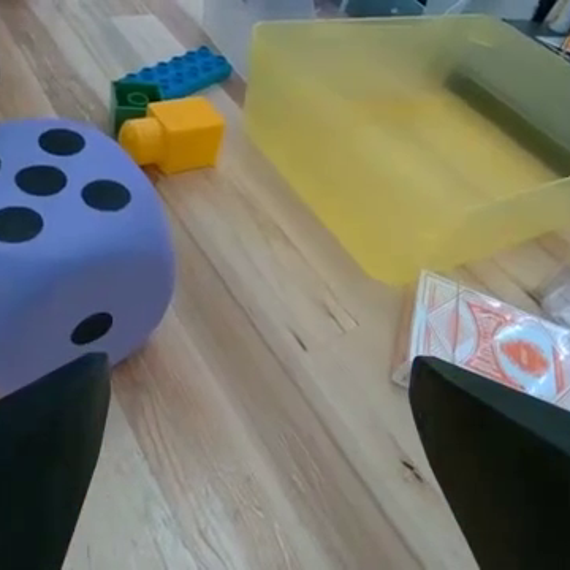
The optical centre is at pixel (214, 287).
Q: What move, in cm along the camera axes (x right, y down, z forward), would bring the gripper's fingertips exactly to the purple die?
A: [-6.9, -4.4, 5.9]
